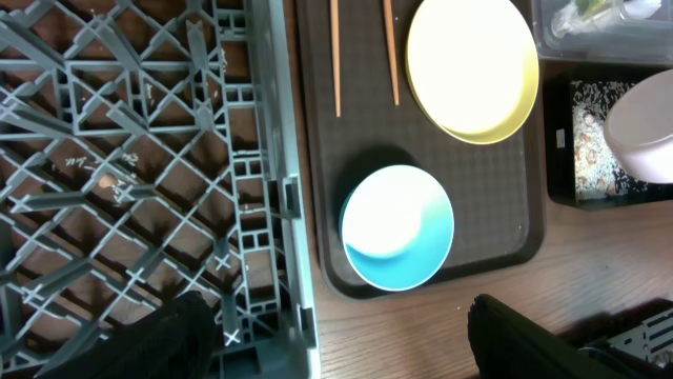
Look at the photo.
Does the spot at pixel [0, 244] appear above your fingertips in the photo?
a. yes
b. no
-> a. yes
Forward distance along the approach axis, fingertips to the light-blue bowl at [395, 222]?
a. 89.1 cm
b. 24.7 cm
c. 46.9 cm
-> b. 24.7 cm
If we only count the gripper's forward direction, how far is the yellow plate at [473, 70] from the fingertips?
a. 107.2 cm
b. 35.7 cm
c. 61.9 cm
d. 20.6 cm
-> b. 35.7 cm
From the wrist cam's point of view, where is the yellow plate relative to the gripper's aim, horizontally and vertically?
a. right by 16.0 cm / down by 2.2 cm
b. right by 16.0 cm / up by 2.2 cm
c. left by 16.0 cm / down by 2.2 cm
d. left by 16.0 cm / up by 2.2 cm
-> b. right by 16.0 cm / up by 2.2 cm
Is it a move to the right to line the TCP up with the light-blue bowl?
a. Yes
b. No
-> a. Yes
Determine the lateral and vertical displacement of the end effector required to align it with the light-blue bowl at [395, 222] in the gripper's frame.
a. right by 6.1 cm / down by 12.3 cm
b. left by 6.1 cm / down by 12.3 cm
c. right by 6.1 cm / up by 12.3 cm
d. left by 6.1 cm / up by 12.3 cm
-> a. right by 6.1 cm / down by 12.3 cm
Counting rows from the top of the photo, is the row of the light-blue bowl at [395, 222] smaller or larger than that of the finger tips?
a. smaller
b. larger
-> a. smaller
